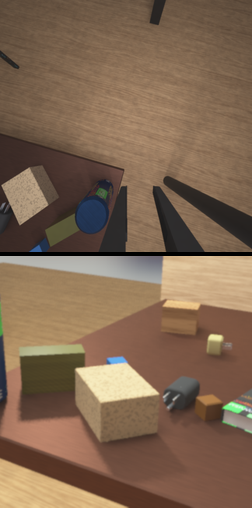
Q: I want to know how far the box at pixel 30,192 is from the camera. A rough figure will do. Spell it out.
A: twenty-six centimetres
Q: distance from camera to the plug at pixel 5,217? A rough figure will do. Spell it out.
A: twenty-seven centimetres
Q: Is the gap between the camera and the can at pixel 95,208 smaller than 40 centimetres?
A: yep
Q: What's the depth to pixel 95,86? A rough figure will do. Spell it out.
A: one hundred twenty-nine centimetres
Q: Checking: how far is pixel 208,247 from my camera right now? A rough figure will do. Spell it out.
A: one hundred one centimetres
Q: Depth to the block at pixel 62,227, please. A rough figure will do. Spell it out.
A: twenty-five centimetres
Q: what is distance of pixel 176,58 to the camera
A rough figure will do. Spell it out.
A: one hundred forty-one centimetres
Q: am i right that pixel 142,80 is further from camera than pixel 197,23
A: nope
